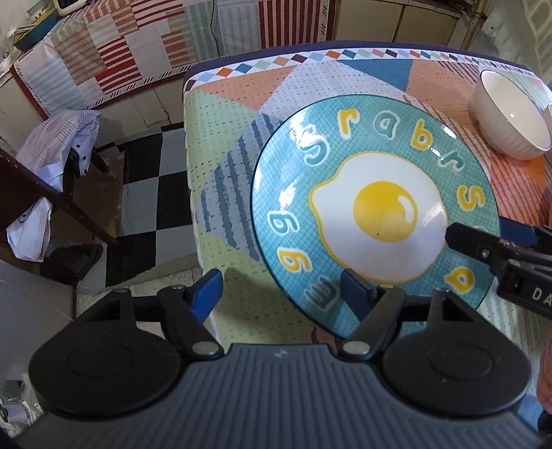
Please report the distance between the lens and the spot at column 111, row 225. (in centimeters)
About 100.3cm
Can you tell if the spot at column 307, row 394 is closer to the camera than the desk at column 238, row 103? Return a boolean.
True
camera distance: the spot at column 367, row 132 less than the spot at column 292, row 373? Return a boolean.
False
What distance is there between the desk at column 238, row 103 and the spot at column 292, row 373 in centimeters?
About 24.5cm
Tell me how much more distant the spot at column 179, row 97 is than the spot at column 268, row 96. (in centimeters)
About 78.8cm
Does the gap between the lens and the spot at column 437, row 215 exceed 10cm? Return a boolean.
True
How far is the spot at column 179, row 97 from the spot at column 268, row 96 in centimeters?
About 99.1cm
